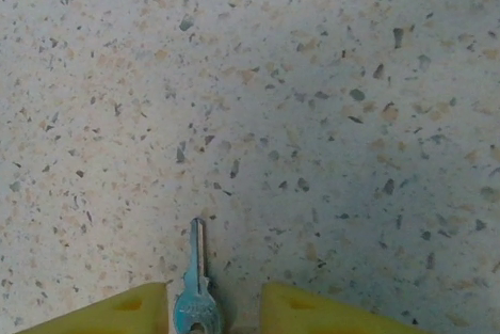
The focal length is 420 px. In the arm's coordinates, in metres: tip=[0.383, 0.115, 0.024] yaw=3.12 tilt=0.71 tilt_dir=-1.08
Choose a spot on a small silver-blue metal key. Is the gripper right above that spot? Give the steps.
Small silver-blue metal key: pixel (195, 300)
Where the gripper would land: (235, 293)
Offset right in the image ≈ -0.010 m
Offset up in the image ≈ -0.002 m
Image right, in the arm's axes = (cos(yaw), sin(yaw)) = (cos(3.12), sin(3.12)) = (-1.000, 0.022)
Image up, in the arm's axes = (-sin(yaw), cos(yaw)) = (-0.022, -1.000)
Move = offset right · image right + offset up · image up = -0.010 · (-1.000, 0.022) + (-0.002) · (-0.022, -1.000) = (0.010, 0.002) m
Target = tip + move = (0.383, 0.115) + (0.010, 0.002) = (0.393, 0.117) m
Distance to move = √(0.010² + 0.002²) = 0.010 m
Lined up (within 0.02 m)? 0.010 < 0.02, so yes
